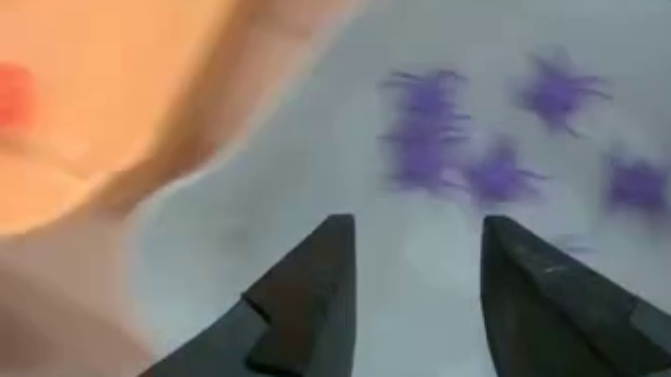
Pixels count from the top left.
How far is pixel (519, 131) from where the picture was taken (millimeters)? Format: JSON
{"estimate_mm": 227}
depth from camera for pixel (600, 245)
Answer in millimeters. Format: JSON
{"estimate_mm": 220}
Next, the distance between pixel (241, 110) and pixel (332, 98). Answer in millimeters. Format: JSON
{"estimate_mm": 35}
